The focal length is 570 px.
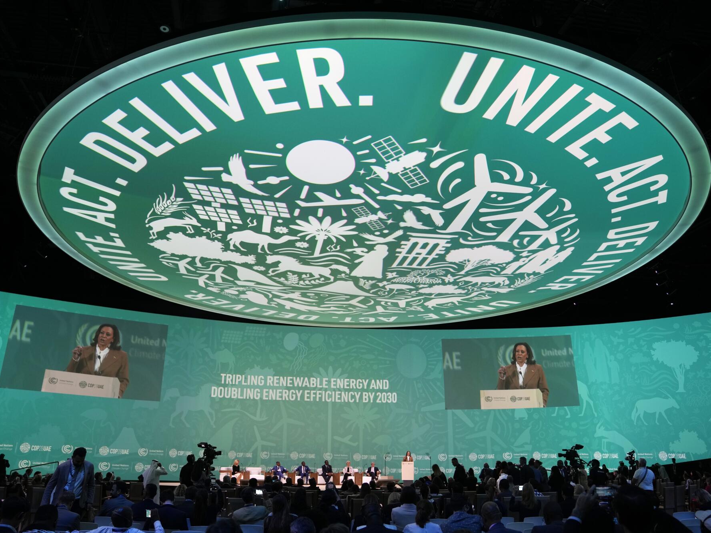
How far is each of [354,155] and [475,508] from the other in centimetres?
721

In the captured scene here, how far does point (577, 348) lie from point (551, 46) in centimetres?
1665

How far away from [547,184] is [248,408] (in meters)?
14.1

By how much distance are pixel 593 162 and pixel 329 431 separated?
14506 mm

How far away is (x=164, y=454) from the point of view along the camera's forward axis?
17672 millimetres

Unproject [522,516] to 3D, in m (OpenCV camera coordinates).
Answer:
(2.41, 3.60, 8.25)

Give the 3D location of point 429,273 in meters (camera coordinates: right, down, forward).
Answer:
(1.49, 0.14, 11.41)

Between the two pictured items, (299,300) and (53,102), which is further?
(299,300)

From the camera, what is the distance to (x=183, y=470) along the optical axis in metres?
11.5

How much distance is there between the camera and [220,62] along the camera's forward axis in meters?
5.28

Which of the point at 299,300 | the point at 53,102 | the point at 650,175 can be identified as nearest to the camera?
the point at 53,102

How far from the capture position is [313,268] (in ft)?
36.8

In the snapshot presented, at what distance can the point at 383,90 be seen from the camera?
5.64 m

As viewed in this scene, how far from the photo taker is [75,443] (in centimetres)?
1654

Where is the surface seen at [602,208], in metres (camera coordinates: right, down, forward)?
(3.55, -0.84, 8.21)

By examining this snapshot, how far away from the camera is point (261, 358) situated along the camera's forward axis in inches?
762

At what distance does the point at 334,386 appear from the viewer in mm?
19566

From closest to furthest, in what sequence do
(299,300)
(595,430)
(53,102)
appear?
(53,102) → (299,300) → (595,430)

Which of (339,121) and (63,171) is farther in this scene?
(63,171)

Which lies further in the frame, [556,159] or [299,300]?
[299,300]

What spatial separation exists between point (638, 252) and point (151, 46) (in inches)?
354

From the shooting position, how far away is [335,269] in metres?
11.2

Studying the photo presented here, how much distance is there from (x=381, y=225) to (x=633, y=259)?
5.28 m
